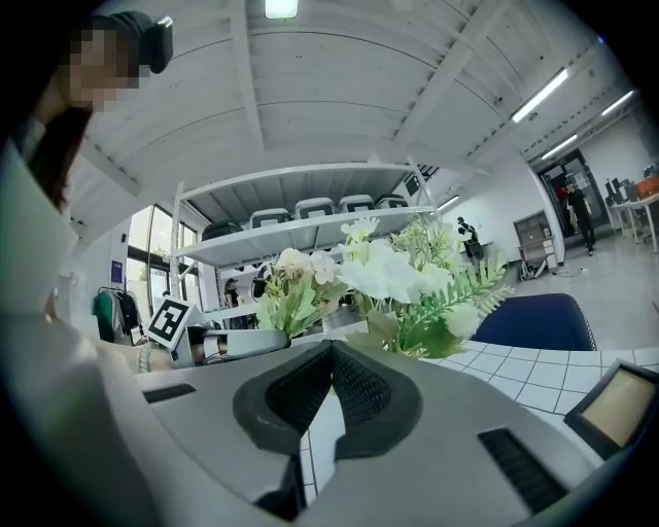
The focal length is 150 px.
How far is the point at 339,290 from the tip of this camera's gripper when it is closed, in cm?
14.3

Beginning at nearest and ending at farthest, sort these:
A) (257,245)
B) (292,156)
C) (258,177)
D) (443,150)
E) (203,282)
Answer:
(258,177), (257,245), (292,156), (443,150), (203,282)

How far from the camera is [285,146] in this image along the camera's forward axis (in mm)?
1699

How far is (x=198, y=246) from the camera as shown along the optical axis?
79.0cm

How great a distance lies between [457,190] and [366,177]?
4449 millimetres

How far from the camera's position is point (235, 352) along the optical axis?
0.507 feet

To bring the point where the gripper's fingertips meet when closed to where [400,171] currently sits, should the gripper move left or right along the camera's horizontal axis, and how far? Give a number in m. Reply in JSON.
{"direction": "right", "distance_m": 0.638}

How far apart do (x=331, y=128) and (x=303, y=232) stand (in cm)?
161.9

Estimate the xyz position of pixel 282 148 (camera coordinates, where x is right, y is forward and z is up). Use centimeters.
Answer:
(-63.5, 170.3, 150.1)

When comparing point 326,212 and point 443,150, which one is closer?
point 326,212

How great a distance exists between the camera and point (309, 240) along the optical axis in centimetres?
128.6

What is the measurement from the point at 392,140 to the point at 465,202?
3.334m

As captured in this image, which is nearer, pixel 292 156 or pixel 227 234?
pixel 227 234

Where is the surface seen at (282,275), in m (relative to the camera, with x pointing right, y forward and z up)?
(-0.077, 0.237, -0.018)

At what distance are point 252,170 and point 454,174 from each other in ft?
14.812

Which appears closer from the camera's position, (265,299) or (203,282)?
(265,299)

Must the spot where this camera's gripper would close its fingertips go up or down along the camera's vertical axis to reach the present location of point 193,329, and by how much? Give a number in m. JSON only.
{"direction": "down", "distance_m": 0.028}

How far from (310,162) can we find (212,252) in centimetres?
164.5

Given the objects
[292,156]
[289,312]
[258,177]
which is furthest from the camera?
[292,156]

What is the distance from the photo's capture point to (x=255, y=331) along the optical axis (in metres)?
0.179

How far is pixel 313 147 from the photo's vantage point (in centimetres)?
178.3

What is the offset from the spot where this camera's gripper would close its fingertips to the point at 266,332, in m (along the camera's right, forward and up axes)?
(-0.078, 0.077, -0.036)

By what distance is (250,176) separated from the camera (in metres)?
0.927

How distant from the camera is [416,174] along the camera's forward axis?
1.206m

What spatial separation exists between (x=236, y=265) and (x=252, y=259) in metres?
0.171

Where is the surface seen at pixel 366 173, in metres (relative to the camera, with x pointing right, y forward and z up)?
(0.295, 1.201, 0.773)

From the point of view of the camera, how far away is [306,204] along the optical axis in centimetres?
109.6
